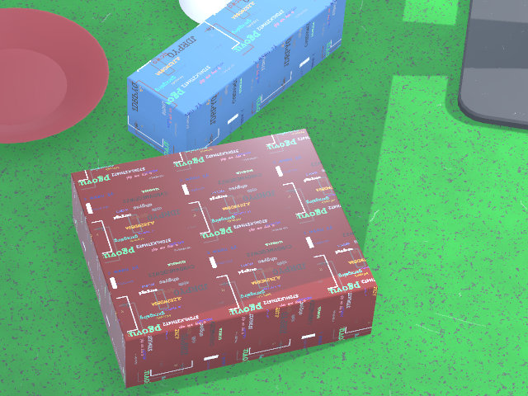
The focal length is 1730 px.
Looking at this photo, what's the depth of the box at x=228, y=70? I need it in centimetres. Close to 149 cm.
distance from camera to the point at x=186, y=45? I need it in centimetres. I'd estimate 151 cm.
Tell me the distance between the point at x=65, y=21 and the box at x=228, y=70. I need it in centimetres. approx 19 cm
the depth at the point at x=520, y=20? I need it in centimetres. Roughly 163 cm.
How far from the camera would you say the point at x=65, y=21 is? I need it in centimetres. The point at x=65, y=21 sits about 159 cm away.
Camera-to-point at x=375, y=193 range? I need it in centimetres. About 149 cm from the camera.
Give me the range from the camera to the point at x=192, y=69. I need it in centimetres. Approximately 149 cm.
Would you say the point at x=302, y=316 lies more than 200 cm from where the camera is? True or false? false
